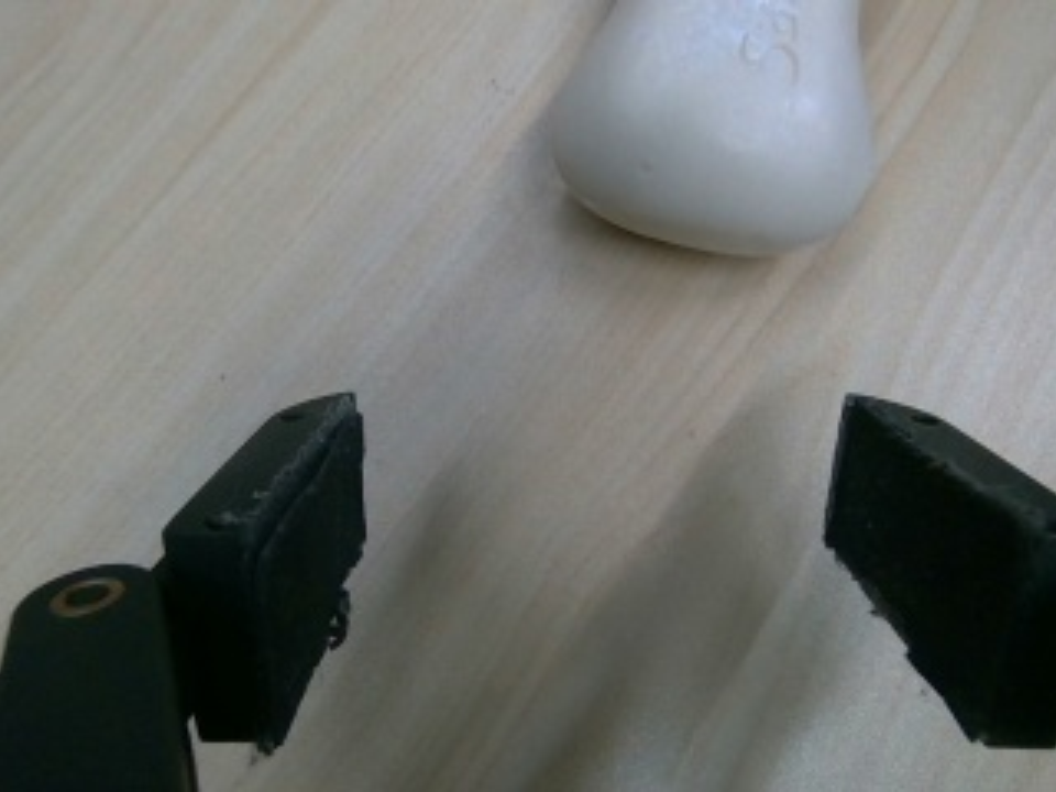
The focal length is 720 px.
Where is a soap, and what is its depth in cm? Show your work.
Position in the image: (717, 127)
Edges: (546, 128), (872, 128)
Span in pixels = 872 − 546 = 326 px
Real span ≈ 5.2 cm
Depth = focal length × real span ÷ span in pixels = 720 × 5.2 ÷ 326 = 11.5 cm
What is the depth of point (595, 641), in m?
0.121
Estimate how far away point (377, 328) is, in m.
0.133
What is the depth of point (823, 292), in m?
0.133
